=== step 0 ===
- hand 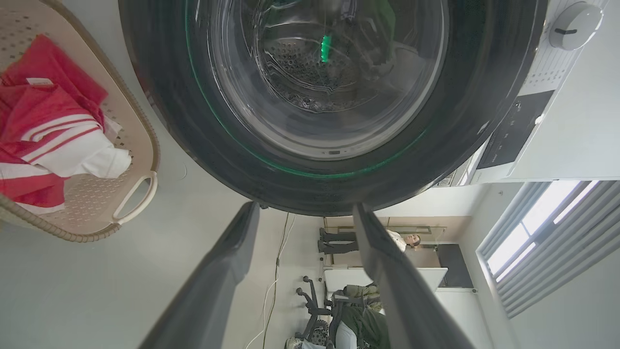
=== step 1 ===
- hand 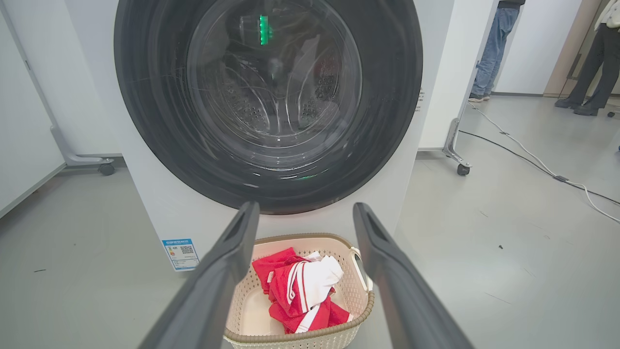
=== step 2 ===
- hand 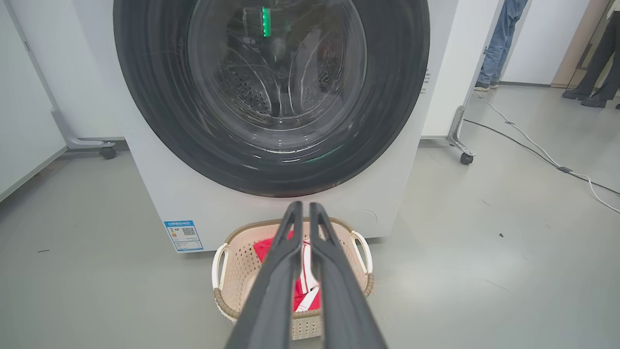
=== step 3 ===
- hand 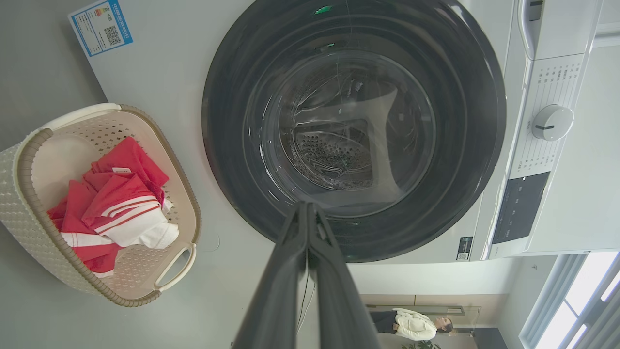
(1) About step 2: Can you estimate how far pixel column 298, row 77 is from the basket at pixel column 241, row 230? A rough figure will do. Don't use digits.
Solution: thirty-four centimetres
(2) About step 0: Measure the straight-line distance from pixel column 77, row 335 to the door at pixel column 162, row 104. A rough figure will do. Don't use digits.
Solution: forty-five centimetres
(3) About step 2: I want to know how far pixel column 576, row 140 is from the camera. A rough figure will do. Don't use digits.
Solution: one hundred fifty-one centimetres
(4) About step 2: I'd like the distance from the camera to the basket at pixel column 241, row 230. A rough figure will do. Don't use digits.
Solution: fifty-three centimetres
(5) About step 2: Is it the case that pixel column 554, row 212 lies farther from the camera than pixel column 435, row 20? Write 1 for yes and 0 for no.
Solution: 1
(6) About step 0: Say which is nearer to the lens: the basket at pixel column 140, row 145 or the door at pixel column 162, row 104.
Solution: the door
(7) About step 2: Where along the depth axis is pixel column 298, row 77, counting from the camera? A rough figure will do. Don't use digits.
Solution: forty-four centimetres
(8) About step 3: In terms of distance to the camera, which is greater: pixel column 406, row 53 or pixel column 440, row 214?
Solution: pixel column 440, row 214
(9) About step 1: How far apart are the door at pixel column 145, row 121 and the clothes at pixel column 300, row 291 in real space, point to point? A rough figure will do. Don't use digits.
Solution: forty-one centimetres
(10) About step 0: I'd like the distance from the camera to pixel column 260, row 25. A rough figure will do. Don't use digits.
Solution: thirty-four centimetres
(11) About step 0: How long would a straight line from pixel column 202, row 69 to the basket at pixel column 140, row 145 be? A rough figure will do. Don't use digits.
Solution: twenty-one centimetres
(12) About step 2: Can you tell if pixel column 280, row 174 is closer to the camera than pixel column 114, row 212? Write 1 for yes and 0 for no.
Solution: 1
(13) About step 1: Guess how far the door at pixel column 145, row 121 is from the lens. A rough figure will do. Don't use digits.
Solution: thirty-seven centimetres
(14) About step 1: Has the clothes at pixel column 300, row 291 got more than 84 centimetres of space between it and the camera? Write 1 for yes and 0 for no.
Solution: 0
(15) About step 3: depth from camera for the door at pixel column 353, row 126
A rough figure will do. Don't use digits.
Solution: forty-three centimetres
